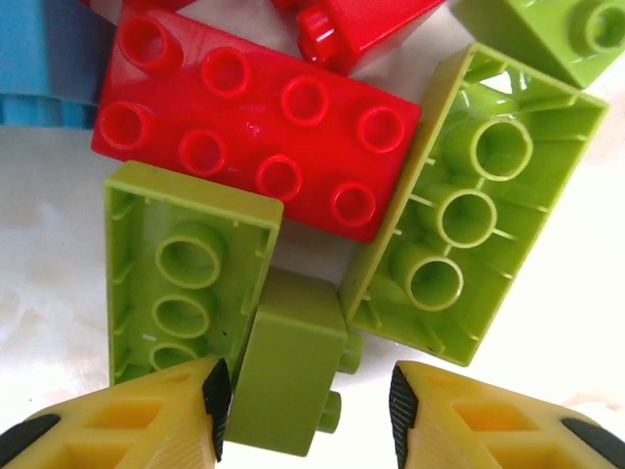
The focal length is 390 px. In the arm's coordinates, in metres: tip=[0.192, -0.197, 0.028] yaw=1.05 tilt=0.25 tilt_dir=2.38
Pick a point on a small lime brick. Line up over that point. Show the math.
Small lime brick: pixel (292, 377)
Going straight down, the gripper lands at: (309, 378)
Offset right in the picture ≈ -0.004 m
Offset up in the picture ≈ 0.007 m
Picture right, in the arm's axes = (cos(yaw), sin(yaw)) = (cos(1.05), sin(1.05)) = (0.498, 0.867)
Picture up, in the arm's axes = (-sin(yaw), cos(yaw)) = (-0.867, 0.498)
Move = offset right × picture right + offset up × picture up = -0.004 × (0.498, 0.867) + 0.007 × (-0.867, 0.498) = (-0.008, 0.000) m
Goal = tip + move = (0.192, -0.197) + (-0.008, 0.000) = (0.184, -0.197) m
Distance to move = √((-0.008)² + 0.000²) = 0.008 m
Lined up already (within 0.02 m)? 0.008 < 0.02, so yes
